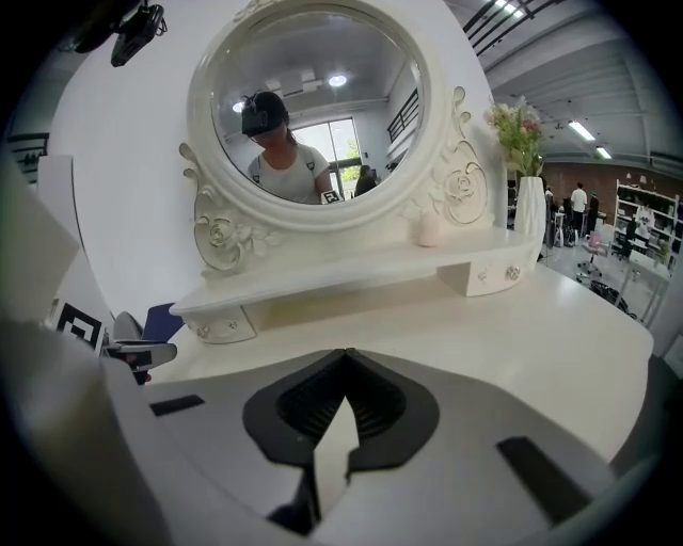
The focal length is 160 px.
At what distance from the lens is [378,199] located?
0.267 meters

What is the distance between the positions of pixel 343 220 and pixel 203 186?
29.6cm

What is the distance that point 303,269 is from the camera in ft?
0.917

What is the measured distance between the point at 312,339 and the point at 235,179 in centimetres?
31.1

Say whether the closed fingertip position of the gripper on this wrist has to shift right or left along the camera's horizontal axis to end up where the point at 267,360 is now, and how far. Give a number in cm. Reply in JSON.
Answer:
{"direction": "left", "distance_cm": 10.4}

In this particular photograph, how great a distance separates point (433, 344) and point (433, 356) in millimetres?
19

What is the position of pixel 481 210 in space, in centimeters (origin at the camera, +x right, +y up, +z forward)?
(30.3, 13.5, 27.5)

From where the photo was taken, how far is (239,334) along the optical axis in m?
0.241

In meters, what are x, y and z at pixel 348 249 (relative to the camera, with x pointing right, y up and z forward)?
(0.010, 0.045, 0.313)

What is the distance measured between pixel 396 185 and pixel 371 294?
211 millimetres

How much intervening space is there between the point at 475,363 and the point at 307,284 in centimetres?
22.8

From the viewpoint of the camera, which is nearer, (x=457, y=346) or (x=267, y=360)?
(x=457, y=346)

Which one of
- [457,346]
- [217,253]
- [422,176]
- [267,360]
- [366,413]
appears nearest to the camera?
[366,413]

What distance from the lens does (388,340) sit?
0.204 meters

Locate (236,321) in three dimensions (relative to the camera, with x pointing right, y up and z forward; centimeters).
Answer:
(-17.6, -8.2, 23.2)

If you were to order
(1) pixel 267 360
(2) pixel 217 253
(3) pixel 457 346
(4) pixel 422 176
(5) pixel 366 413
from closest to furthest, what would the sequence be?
(5) pixel 366 413 < (3) pixel 457 346 < (1) pixel 267 360 < (4) pixel 422 176 < (2) pixel 217 253

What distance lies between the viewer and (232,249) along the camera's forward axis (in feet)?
0.958

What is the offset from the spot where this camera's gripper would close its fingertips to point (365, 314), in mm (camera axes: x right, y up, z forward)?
(45, -18, 159)

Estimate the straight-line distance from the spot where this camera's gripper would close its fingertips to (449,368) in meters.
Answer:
0.143

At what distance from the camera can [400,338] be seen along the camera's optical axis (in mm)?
203

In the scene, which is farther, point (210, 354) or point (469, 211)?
point (469, 211)

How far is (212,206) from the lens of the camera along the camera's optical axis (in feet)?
0.854

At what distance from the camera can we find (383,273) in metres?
0.204

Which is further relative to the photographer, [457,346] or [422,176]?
[422,176]

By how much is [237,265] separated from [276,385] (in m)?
0.320

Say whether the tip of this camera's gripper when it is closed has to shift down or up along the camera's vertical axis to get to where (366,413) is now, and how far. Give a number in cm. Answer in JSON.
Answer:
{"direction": "down", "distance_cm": 3.1}

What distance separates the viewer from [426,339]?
0.624 ft
